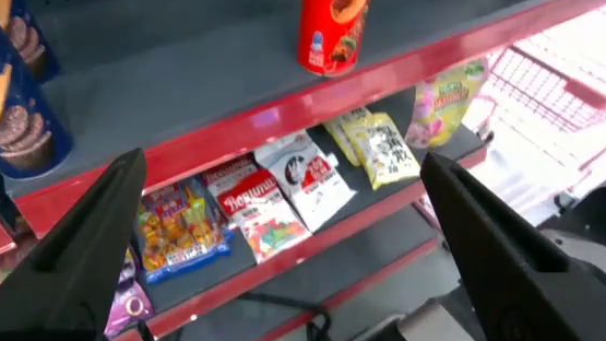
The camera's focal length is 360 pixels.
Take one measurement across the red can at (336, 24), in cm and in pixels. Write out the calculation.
Real size ≈ 5.8 cm
Edges: (301, 22), (362, 27)
Apparent size = √((362 − 301)² + (27 − 22)²) = 61 px
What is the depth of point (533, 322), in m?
0.078
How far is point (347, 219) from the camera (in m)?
0.750
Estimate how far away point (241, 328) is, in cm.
100.6
